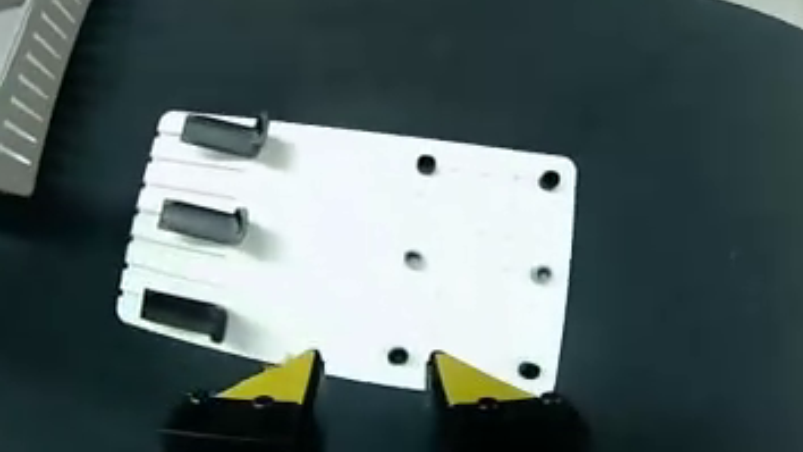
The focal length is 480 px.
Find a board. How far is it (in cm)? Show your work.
Position in the image: (482, 232)
Opposite edges: (333, 375), (363, 130)
Apparent span = √((363 − 333)² + (375 − 130)²) = 247 px
Real span ≈ 16.0 cm
Distance = focal length × real span ÷ apparent span = 480 × 16.0 ÷ 247 = 31.1 cm
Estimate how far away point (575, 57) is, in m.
0.331
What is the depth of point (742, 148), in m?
0.299
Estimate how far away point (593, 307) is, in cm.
27.9
